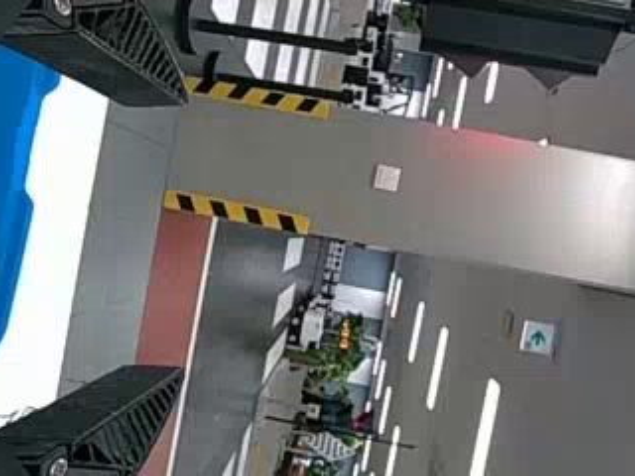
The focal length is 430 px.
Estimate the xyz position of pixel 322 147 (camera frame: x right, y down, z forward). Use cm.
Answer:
(3.1, -48.1, 228.6)

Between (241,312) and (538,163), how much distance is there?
137.03 inches

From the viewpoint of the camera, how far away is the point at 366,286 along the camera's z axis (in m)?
14.552

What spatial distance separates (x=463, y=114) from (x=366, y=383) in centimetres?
822.7

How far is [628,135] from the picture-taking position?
265.7 centimetres

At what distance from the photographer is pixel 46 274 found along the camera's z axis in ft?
1.555

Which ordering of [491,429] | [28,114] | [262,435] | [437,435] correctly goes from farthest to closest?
[262,435], [437,435], [491,429], [28,114]

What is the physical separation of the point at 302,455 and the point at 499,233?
10.387m

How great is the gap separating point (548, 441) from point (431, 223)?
6.612 feet

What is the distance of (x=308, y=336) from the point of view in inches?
362.39

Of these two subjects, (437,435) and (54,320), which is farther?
(437,435)

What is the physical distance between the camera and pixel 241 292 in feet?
15.126

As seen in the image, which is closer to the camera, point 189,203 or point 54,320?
point 54,320

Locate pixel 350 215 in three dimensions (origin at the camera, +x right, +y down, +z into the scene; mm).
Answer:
(178, -121, 2269)

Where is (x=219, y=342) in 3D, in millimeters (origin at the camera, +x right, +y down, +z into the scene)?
(-916, 984, 4125)

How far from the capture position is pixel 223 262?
3.815m

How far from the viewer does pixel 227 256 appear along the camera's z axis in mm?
3908

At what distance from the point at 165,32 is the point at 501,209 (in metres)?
1.884

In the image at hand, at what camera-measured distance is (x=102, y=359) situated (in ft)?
6.842

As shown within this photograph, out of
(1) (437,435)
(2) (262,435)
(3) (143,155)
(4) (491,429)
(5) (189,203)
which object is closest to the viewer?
(3) (143,155)

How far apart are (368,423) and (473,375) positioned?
6.043m

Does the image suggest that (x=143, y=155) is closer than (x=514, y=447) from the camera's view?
Yes

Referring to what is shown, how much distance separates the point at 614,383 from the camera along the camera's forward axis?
2.357 m
